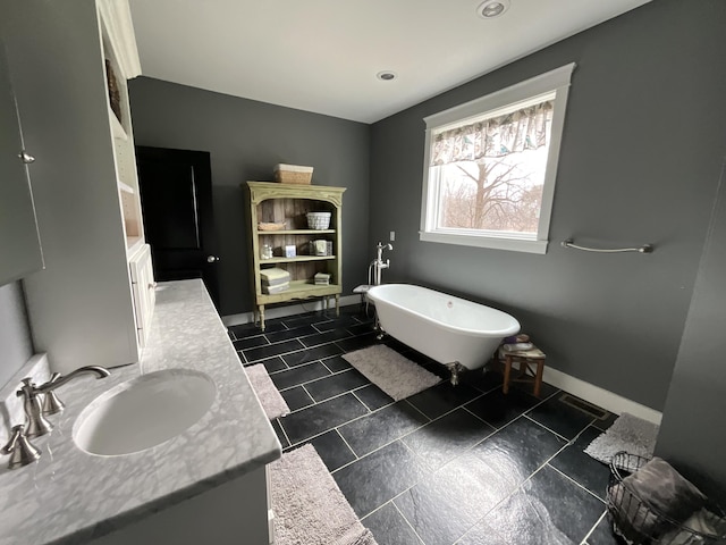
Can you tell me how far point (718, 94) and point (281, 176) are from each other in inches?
131

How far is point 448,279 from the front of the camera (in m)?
3.25

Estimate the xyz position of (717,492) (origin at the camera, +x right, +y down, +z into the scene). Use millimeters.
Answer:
(1531, 948, 1271)

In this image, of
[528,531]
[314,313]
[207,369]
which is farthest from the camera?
[314,313]

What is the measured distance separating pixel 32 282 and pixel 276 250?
2.93 m

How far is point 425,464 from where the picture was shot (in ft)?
5.40

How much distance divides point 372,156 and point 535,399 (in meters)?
3.50

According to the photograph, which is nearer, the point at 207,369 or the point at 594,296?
the point at 207,369

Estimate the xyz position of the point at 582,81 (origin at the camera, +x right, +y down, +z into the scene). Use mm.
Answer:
(1547, -1347, 2074)

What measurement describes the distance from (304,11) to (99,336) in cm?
215

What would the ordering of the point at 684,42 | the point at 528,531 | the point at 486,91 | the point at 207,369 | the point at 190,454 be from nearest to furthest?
the point at 190,454 < the point at 207,369 < the point at 528,531 < the point at 684,42 < the point at 486,91

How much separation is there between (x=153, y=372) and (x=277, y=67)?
2661 millimetres

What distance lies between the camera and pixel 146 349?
1.24m

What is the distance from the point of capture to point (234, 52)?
2.38 m

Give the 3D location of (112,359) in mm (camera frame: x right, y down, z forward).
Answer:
(-905, 314, 1064)

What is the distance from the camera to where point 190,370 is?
1076 mm

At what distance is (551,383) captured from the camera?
243 centimetres

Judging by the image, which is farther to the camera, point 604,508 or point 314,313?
point 314,313

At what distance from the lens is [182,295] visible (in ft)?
6.82

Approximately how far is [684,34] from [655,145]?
23.1 inches

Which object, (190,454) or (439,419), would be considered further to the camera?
(439,419)

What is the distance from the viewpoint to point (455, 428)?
1.93 m

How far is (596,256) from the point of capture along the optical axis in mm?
2094
